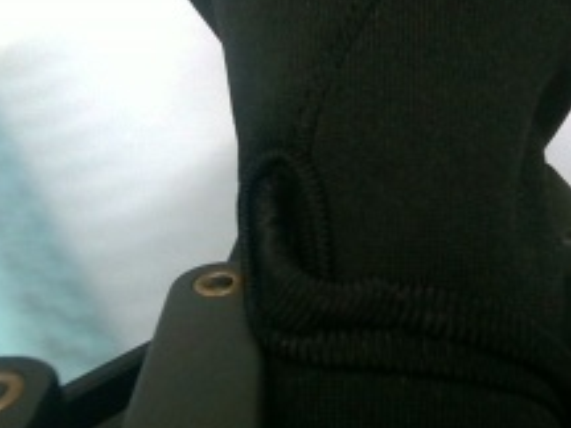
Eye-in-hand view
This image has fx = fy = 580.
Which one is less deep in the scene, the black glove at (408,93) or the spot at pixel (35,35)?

The black glove at (408,93)

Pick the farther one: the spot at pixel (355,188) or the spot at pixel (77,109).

The spot at pixel (77,109)

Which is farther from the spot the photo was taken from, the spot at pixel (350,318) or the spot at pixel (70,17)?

The spot at pixel (70,17)

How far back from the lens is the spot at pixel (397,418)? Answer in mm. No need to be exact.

60 mm

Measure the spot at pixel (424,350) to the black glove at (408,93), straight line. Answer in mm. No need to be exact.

30 mm

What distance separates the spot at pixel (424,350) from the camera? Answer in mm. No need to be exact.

61 mm

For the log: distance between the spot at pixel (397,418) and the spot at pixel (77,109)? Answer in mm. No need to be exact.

231 mm

